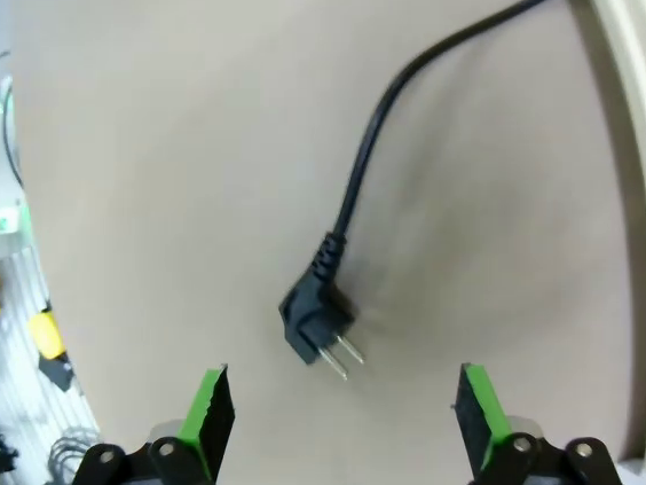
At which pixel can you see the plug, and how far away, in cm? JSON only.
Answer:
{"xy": [316, 322], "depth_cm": 20.6}

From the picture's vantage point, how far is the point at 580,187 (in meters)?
0.193

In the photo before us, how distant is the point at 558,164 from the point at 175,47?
0.235 meters

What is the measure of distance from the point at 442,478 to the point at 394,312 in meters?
0.122

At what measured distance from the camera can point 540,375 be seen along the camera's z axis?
21.1 centimetres

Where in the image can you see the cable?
[375, 126]

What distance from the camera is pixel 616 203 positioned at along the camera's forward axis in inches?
7.42

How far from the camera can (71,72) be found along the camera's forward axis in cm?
24.9

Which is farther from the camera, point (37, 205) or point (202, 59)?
point (37, 205)

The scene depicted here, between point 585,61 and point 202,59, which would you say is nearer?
point 585,61

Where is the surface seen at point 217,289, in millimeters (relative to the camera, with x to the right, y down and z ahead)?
(-65, 28, 247)

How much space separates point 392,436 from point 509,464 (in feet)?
0.566

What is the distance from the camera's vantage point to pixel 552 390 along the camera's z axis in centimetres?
21.0

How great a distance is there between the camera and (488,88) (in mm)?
198

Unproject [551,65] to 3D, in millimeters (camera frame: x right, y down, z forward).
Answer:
(123, -97, 187)

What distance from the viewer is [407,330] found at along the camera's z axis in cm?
22.5

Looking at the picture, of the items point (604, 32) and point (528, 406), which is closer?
point (604, 32)

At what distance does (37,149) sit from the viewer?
265mm

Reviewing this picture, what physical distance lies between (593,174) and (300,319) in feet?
0.579
